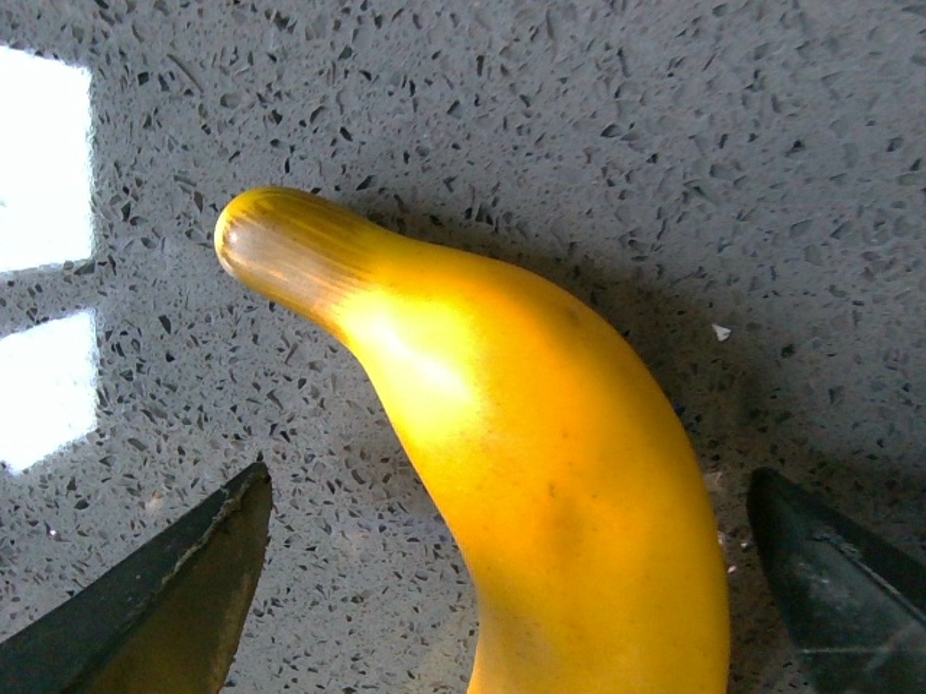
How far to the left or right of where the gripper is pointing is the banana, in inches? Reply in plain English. My estimate is 0.1 inches to the right.
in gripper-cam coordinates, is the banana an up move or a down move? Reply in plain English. Camera frame says up.
